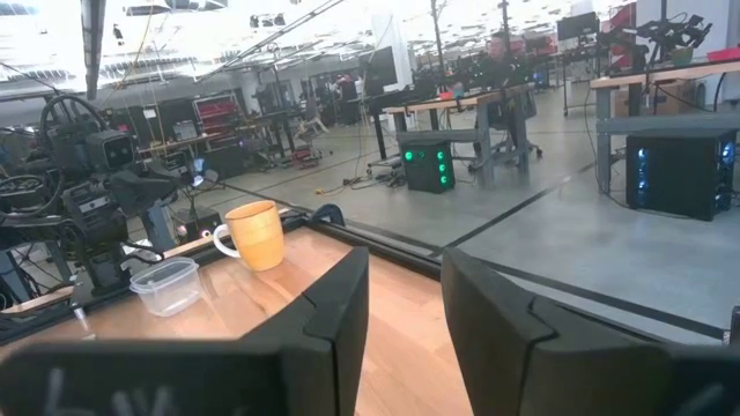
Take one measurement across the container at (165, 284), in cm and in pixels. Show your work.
Real size: about 8.1 cm
Edge pixels: (157, 263), (180, 310)
Size in the image = sqrt((180 - 157)^2 + (310 - 263)^2) = 52 px
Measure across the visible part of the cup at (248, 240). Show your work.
Real size: about 11.0 cm
Edge pixels: (242, 207), (255, 270)
Size in the image = sqrt((255 - 242)^2 + (270 - 207)^2) = 64 px
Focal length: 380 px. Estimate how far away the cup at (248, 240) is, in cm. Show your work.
Depth = focal length * real size / size in the image = 380 * 11.0 / 64 = 65.3 cm
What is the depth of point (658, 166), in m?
2.470
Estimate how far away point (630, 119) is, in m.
2.640
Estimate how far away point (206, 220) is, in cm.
264.5
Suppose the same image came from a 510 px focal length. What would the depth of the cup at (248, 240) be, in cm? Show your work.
Depth = focal length * real size / size in the image = 510 * 11.0 / 64 = 87.7 cm
